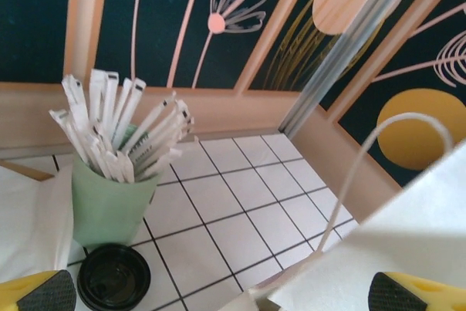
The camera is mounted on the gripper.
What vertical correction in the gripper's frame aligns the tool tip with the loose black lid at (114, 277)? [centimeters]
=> 22.8 cm down
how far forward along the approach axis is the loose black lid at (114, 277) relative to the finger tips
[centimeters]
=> around 22.9 cm
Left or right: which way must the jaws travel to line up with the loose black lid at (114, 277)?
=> left
